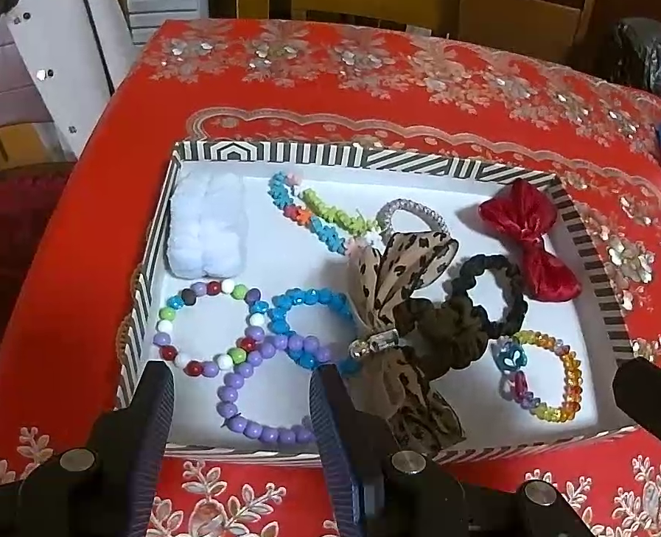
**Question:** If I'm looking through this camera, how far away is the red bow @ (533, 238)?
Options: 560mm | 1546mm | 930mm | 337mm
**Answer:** 337mm

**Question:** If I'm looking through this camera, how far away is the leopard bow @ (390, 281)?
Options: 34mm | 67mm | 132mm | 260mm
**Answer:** 260mm

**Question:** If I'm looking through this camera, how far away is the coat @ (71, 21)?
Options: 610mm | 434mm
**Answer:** 610mm

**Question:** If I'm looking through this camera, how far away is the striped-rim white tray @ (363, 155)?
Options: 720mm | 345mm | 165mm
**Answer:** 345mm

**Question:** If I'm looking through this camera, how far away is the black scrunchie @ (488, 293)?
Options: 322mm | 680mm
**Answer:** 322mm

